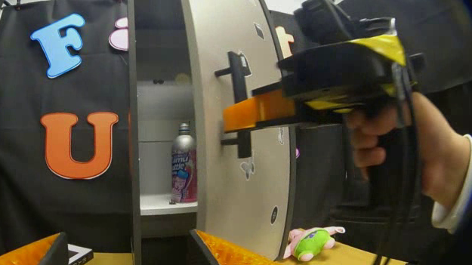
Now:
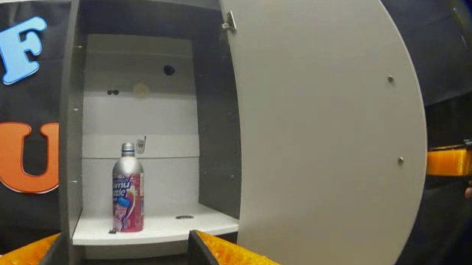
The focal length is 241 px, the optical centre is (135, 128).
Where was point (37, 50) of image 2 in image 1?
[78, 45]
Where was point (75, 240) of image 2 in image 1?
[141, 212]
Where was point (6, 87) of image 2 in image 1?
[50, 80]
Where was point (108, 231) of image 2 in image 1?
[168, 203]
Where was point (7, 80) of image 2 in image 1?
[51, 74]
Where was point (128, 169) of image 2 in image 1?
[185, 145]
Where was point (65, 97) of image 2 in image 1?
[134, 85]
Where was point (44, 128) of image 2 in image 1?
[91, 117]
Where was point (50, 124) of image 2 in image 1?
[96, 114]
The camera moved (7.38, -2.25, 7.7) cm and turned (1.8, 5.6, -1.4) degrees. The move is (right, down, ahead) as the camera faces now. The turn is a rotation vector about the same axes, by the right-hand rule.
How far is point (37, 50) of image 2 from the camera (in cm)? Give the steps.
Same point in image 1: (78, 45)
Lens distortion: too large to triangulate
Depth ≈ 90.1 cm
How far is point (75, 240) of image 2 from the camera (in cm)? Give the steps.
Same point in image 1: (141, 212)
Lens distortion: too large to triangulate
Depth ≈ 37.9 cm
